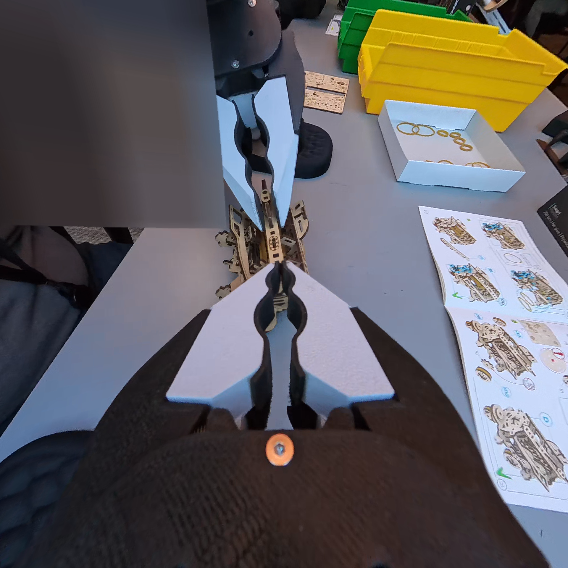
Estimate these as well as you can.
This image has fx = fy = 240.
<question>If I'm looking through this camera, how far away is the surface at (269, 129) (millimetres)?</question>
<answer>170 millimetres</answer>
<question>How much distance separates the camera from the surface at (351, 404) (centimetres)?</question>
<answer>6 centimetres</answer>
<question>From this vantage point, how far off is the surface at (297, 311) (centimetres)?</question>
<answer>10 centimetres</answer>
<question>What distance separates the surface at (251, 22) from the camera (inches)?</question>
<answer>6 inches</answer>
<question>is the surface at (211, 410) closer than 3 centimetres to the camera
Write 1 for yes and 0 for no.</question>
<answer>0</answer>
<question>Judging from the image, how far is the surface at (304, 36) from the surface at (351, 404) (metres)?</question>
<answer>1.00 metres</answer>
